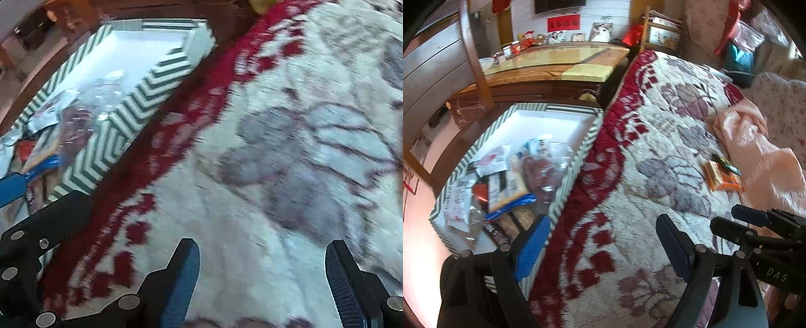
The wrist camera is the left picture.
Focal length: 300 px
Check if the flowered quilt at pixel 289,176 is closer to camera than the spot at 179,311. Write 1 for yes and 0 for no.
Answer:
0
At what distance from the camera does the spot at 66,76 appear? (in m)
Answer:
0.411 m
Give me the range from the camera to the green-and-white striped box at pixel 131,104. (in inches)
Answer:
10.4 in
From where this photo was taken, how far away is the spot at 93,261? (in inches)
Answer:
9.9 in
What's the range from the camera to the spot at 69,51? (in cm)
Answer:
53.3 cm
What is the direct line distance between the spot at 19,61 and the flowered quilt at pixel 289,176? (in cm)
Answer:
264.0 cm
